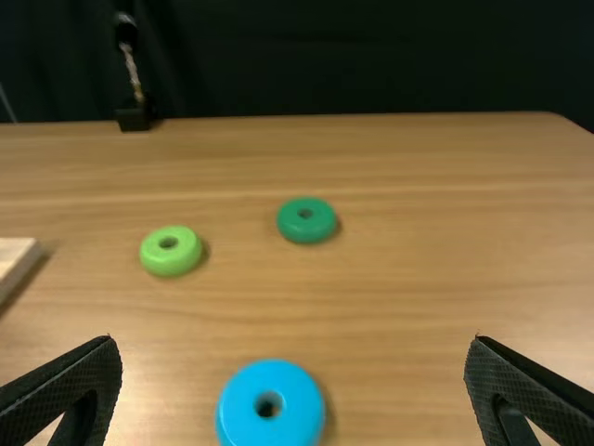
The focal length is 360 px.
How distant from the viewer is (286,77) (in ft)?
2.20

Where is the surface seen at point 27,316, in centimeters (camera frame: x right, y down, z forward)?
(-20.9, 7.3, 28.2)

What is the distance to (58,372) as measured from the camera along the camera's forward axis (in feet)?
0.24

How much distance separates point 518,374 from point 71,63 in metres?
0.81

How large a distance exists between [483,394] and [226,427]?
153 mm

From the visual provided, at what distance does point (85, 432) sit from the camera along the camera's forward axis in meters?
0.08

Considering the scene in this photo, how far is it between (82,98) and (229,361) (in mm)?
669

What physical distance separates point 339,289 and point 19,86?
2.471 ft

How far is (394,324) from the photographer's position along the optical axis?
273 mm

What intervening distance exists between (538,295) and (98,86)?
2.501ft

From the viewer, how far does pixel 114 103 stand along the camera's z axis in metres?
0.70

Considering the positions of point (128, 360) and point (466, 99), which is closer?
point (128, 360)

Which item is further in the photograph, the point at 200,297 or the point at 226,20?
the point at 226,20

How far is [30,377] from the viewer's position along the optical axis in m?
0.07

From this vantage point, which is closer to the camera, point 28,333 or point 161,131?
point 28,333

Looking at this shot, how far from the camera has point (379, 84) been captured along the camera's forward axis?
67.3 cm

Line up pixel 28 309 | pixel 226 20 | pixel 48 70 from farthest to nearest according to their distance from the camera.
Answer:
1. pixel 48 70
2. pixel 226 20
3. pixel 28 309

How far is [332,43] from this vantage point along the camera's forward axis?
0.64m

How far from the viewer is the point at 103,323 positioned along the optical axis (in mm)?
276

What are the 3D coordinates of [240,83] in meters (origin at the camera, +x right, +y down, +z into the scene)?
(-0.095, -0.267, 0.678)

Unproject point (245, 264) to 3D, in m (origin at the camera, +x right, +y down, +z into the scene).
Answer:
(-0.041, 0.036, 0.326)

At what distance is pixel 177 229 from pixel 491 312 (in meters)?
0.28

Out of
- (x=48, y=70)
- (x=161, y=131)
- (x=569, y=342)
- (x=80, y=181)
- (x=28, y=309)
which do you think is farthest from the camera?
(x=48, y=70)
